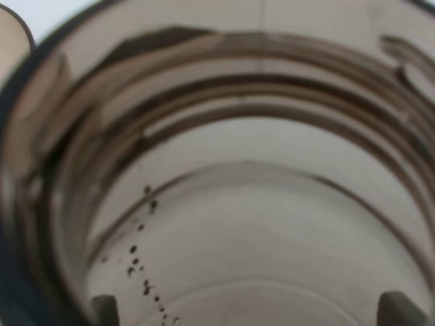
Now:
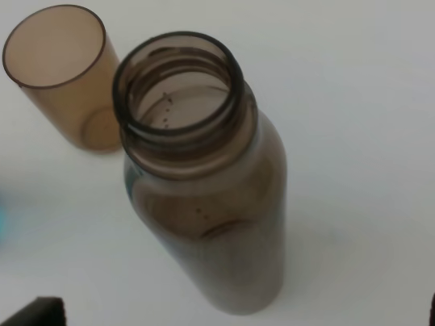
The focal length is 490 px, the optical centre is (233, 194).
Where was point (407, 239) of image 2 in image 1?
out of view
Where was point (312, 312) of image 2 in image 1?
out of view
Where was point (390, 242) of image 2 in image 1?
out of view
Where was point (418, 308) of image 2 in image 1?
out of view
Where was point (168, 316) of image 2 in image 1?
out of view
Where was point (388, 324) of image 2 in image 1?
out of view
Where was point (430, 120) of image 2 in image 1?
out of view
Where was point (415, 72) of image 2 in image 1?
out of view
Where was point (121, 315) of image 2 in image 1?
out of view
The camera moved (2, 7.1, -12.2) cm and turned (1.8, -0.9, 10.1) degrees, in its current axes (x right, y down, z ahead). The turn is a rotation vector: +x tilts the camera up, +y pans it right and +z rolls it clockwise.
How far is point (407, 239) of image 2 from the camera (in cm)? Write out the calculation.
In image 1: out of view, so can't triangulate
Depth by eye ≈ 36.5 cm
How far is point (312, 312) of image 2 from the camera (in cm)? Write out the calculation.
In image 1: out of view, so can't triangulate
Depth by eye ≈ 34.6 cm
